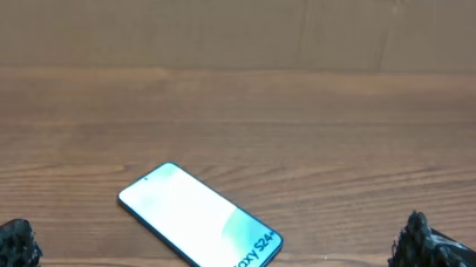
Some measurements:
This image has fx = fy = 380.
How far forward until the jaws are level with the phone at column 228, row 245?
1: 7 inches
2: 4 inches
1
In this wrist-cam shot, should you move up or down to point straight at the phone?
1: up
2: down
2
